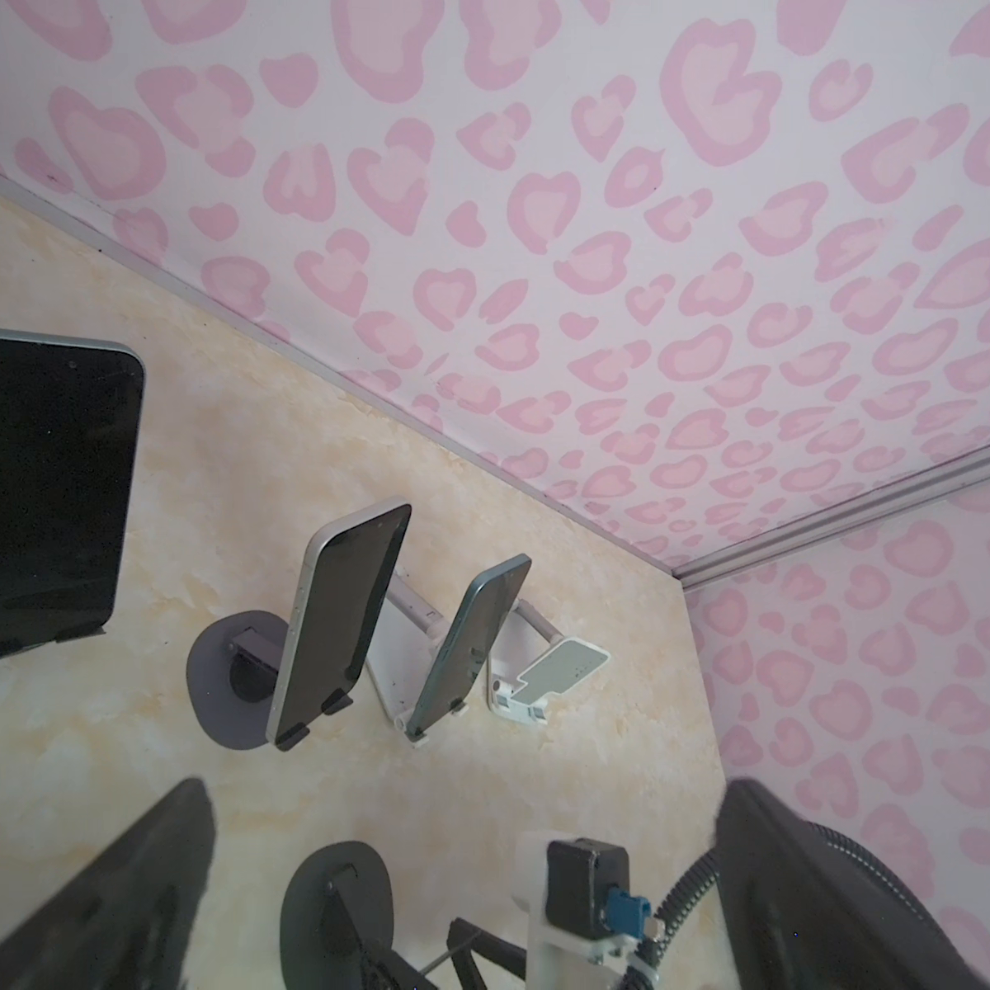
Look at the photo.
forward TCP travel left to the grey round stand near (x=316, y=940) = 0.125m
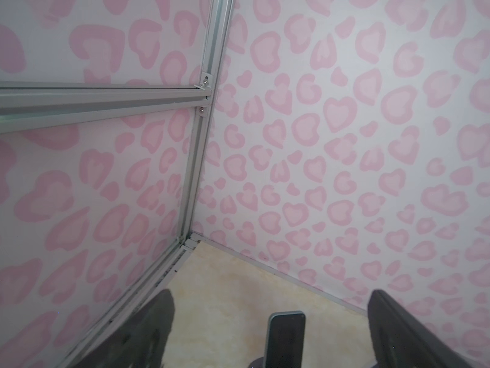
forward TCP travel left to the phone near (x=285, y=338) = 0.134m
